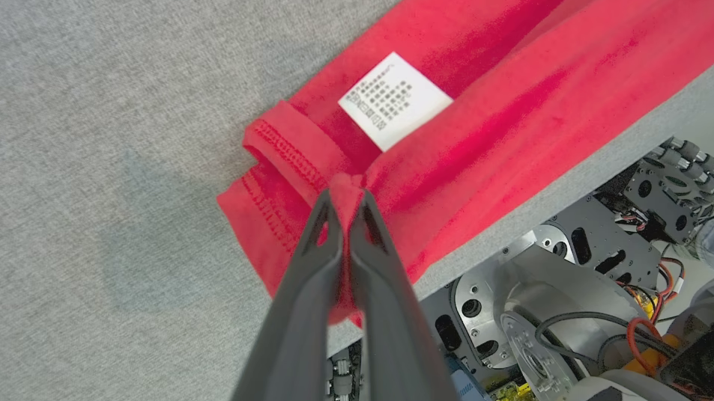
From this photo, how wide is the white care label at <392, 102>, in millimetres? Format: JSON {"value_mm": 29}
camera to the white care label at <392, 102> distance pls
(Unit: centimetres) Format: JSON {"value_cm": 13.1}
